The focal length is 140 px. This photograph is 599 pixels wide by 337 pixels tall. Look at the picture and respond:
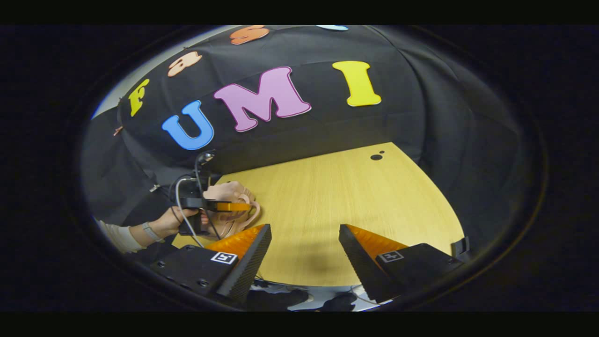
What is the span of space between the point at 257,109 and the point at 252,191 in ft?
1.414

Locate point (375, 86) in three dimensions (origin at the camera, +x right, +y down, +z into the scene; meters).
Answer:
(0.328, -0.461, 0.396)

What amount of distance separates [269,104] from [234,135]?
0.253 meters

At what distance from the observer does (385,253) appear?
7.0 centimetres

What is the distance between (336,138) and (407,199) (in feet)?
1.476

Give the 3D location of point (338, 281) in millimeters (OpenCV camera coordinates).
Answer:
(88, 262, 225)

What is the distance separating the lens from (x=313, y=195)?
20.18 inches

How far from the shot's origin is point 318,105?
506mm

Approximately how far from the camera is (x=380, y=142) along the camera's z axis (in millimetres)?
632

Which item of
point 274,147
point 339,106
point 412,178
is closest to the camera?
point 412,178

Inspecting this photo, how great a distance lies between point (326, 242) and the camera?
33.5 centimetres

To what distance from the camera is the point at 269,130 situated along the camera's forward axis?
0.606m

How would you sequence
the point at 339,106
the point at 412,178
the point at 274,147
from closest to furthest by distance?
1. the point at 412,178
2. the point at 339,106
3. the point at 274,147

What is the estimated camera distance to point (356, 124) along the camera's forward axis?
1.861 ft

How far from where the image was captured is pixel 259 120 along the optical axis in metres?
0.558

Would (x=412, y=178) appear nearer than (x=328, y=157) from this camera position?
Yes

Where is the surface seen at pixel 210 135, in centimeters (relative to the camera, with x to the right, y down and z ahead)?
(-46.7, -26.1, 59.4)

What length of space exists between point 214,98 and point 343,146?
69.7 cm

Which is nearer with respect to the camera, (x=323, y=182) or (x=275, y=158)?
(x=323, y=182)

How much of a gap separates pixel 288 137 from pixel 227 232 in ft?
1.715

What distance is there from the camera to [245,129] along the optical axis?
0.591 meters

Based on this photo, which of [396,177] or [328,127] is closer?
[396,177]

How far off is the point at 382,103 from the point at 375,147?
26.9 centimetres
